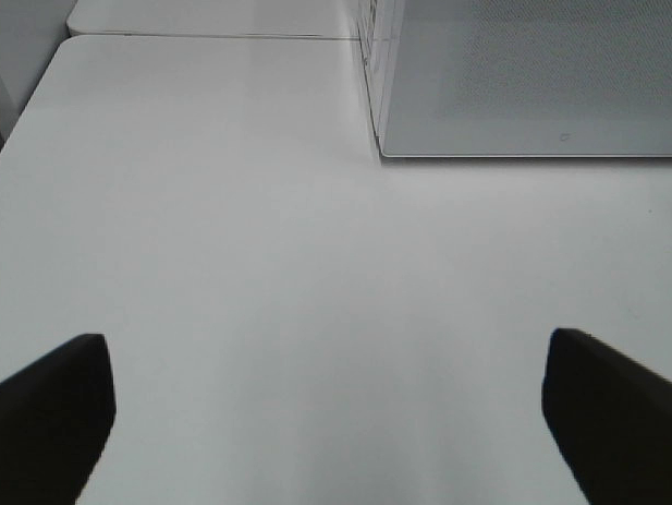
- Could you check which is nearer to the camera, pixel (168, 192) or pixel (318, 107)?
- pixel (168, 192)
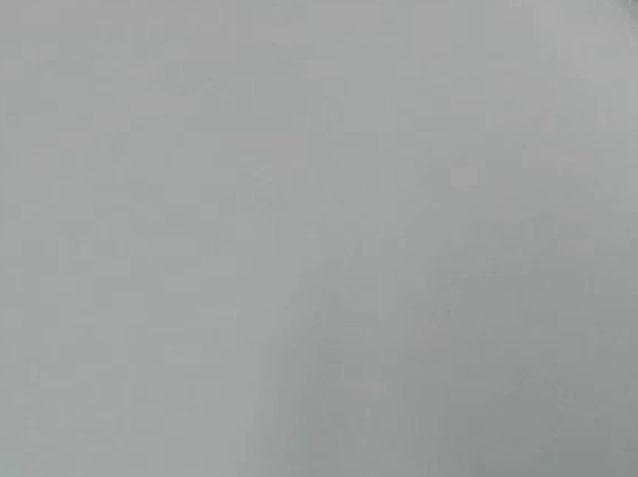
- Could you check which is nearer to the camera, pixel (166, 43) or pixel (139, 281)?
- pixel (139, 281)
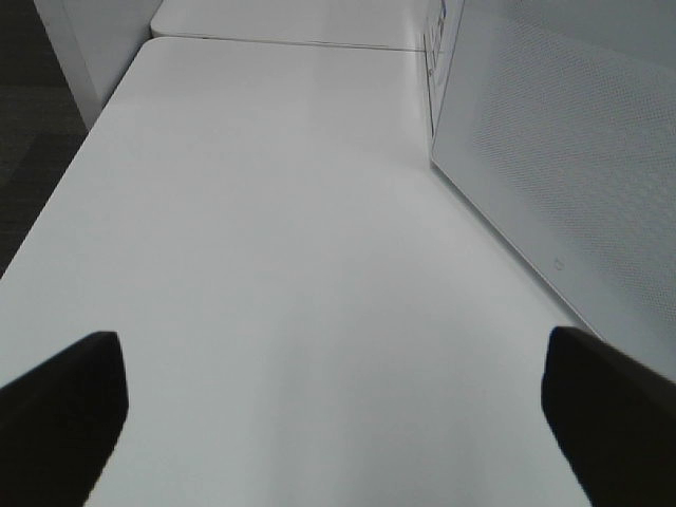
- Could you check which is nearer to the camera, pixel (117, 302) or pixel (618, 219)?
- pixel (618, 219)
